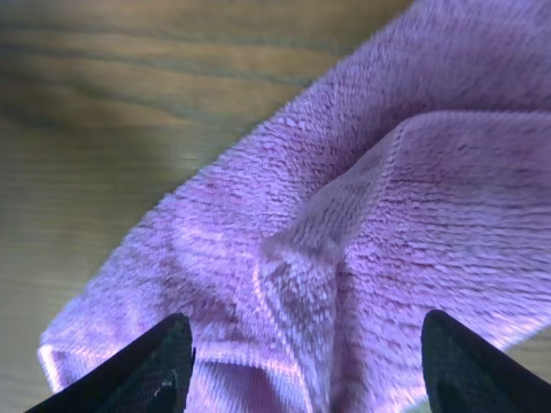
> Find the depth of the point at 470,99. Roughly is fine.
It's roughly 0.14 meters from the lens.
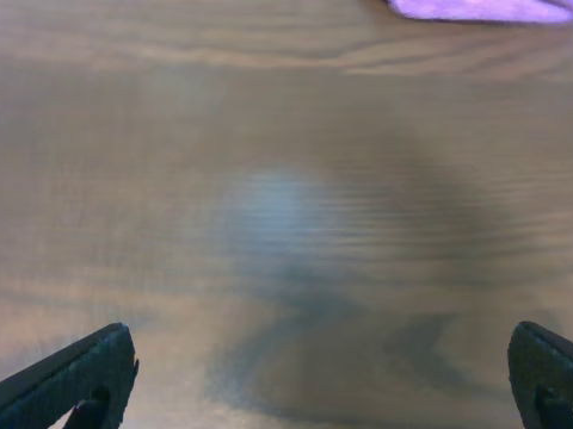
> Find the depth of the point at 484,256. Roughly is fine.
It's roughly 0.21 meters from the lens.
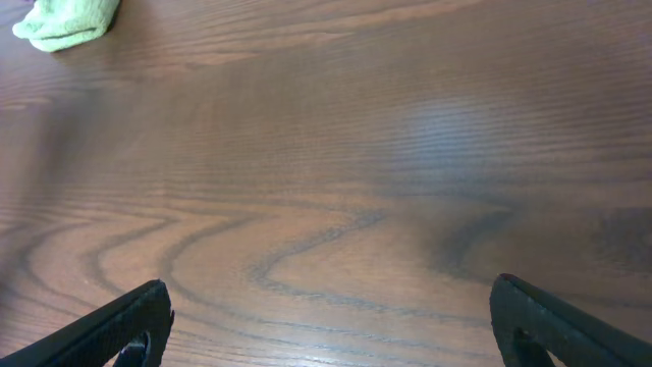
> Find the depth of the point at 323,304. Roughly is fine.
It's roughly 0.23 meters from the lens.
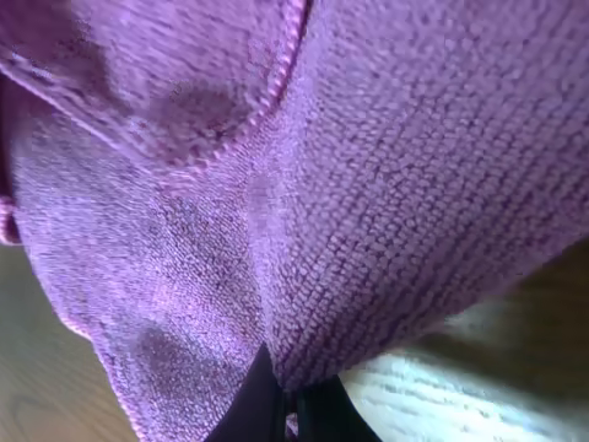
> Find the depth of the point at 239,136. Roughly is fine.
It's roughly 0.10 meters from the lens.
